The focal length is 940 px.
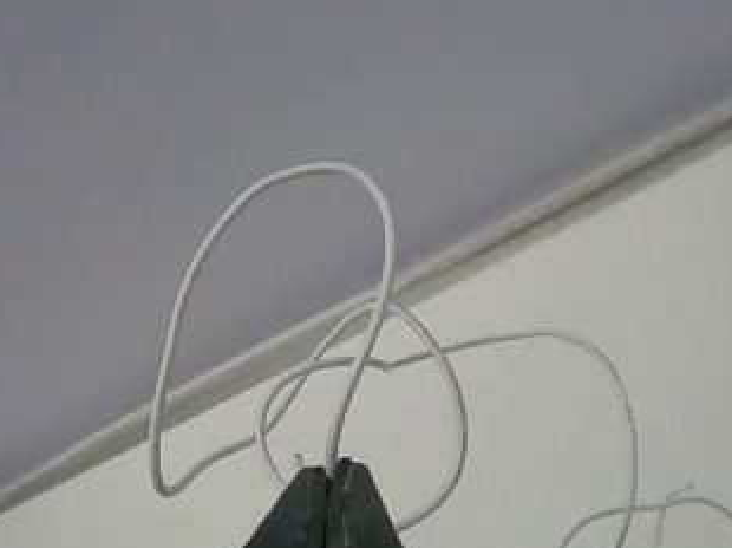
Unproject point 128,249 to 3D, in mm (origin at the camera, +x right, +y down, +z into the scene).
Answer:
(-189, -19, 750)

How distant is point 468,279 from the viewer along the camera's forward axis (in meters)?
0.683

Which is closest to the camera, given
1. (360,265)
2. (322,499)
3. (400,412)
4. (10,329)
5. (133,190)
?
(322,499)

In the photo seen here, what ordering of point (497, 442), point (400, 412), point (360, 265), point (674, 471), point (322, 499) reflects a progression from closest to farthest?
point (322, 499)
point (674, 471)
point (497, 442)
point (400, 412)
point (360, 265)

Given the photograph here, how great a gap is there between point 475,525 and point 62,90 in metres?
0.390

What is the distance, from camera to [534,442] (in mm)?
561

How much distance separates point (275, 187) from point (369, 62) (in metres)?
0.132

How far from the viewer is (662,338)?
0.543 m

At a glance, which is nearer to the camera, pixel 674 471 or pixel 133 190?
pixel 674 471

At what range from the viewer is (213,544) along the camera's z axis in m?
0.701

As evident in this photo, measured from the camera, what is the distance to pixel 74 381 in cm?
89.3

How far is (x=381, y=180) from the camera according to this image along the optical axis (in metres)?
0.688

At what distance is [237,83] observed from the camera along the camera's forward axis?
62.7 centimetres

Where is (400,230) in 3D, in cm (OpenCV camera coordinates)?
(2.6, -3.2, 72.5)

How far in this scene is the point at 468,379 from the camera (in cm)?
62.7

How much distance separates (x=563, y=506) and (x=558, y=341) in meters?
0.115

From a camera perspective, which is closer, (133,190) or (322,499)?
(322,499)

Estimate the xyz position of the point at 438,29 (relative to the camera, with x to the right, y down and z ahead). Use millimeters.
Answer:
(44, -150, 592)

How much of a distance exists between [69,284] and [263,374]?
0.586 ft

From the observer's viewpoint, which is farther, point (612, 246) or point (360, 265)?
point (360, 265)

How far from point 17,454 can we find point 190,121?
530 millimetres

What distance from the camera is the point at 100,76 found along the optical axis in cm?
62.3

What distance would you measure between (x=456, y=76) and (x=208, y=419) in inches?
14.44
